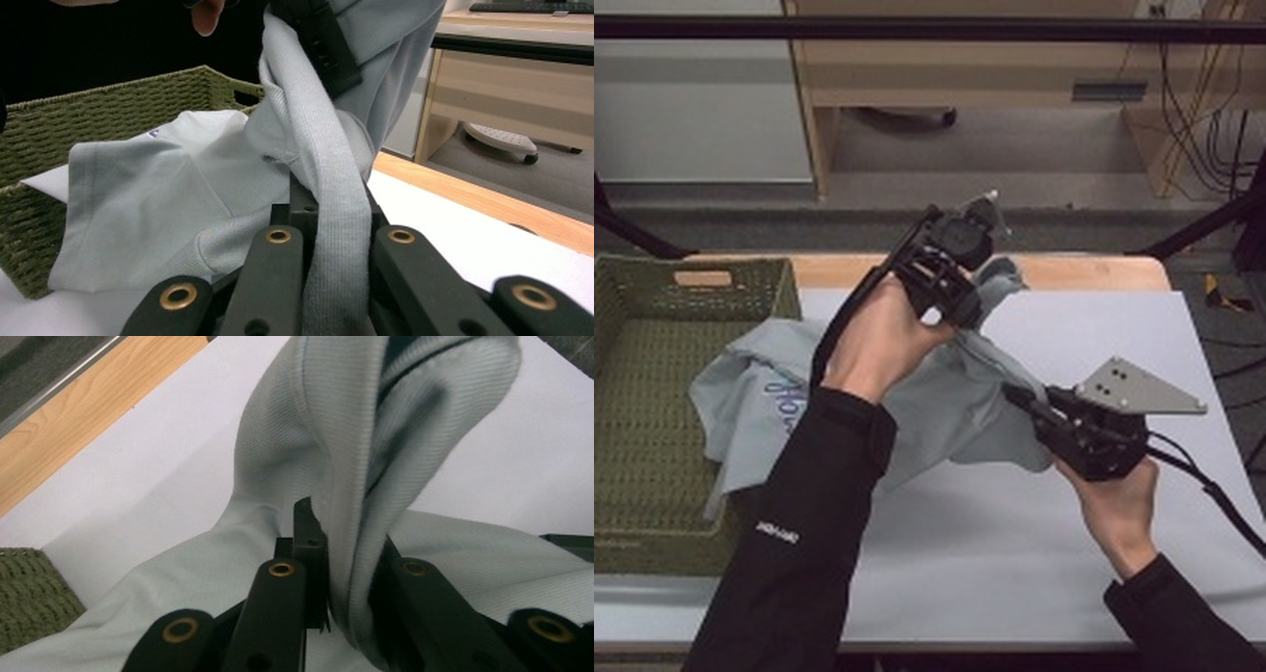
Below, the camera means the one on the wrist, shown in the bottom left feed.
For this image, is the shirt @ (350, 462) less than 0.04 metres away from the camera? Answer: No.
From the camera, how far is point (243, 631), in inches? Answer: About 2.2 inches.
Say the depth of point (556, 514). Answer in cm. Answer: About 31.2 centimetres.
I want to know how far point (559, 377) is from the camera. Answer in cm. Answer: About 33.5 centimetres.
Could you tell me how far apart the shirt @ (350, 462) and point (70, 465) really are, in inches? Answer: About 15.1 inches.
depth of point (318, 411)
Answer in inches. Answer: About 2.9 inches.
